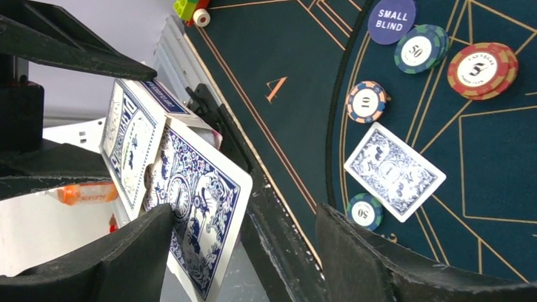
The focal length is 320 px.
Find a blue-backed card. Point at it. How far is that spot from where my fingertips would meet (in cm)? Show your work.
Where the fingertips would meet: at (242, 227), depth ≈ 14.8 cm
Blue-backed card: at (401, 178), depth ≈ 32.0 cm
Forward = object depth − fingertip depth = 32.0 − 14.8 = 17.2 cm
Right of the fingertips ≈ 15.6 cm
Down from the fingertips ≈ -1.8 cm
Straight-line distance = √(forward² + right² + down²) = √(17.2² + 15.6² + (-1.8)²) = 23.3 cm
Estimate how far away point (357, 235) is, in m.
0.10
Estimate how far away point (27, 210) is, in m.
1.32
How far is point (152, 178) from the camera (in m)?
0.16
